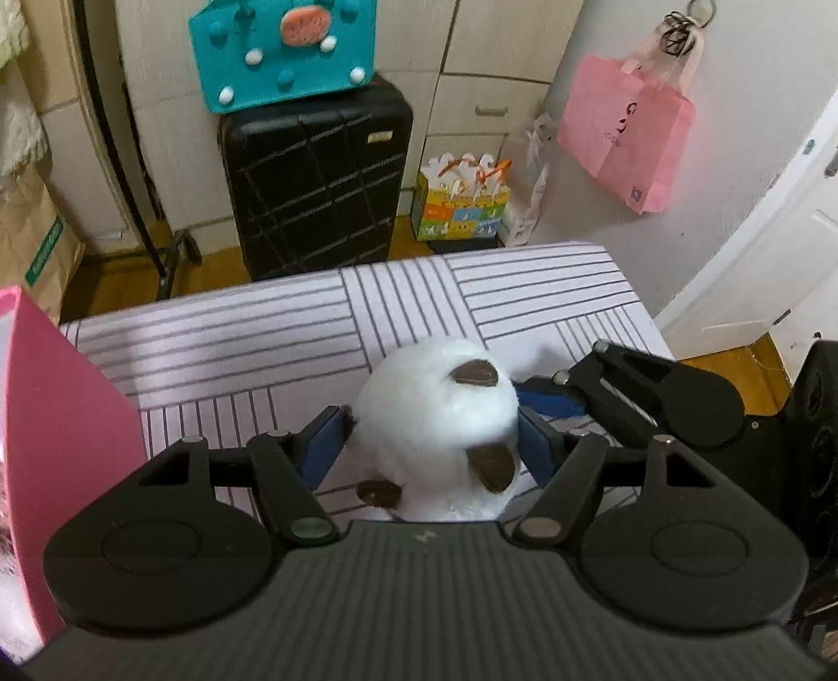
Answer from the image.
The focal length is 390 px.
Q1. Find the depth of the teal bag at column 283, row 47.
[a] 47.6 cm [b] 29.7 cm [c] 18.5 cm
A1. a

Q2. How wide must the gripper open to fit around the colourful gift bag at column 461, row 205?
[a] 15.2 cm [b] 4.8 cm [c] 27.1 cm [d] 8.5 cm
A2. c

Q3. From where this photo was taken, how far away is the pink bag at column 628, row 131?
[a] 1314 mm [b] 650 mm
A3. b

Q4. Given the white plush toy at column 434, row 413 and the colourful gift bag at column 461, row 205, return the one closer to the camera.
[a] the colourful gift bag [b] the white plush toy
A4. b

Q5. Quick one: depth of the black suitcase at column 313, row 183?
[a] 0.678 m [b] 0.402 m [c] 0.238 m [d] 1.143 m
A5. a

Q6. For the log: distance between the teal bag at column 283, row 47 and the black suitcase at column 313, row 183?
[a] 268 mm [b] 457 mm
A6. a

